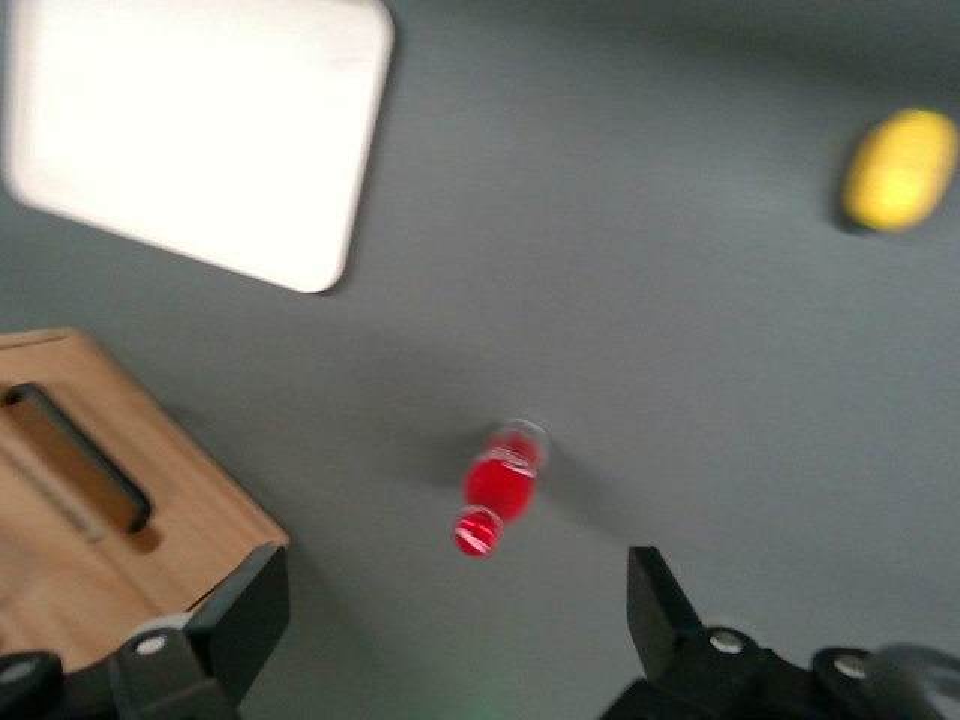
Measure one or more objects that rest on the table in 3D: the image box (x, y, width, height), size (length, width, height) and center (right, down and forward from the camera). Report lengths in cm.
1. red bottle: [454, 418, 94, 138], [5.0, 3.8, 19.1], [2.2, 9.1, 47.3] cm

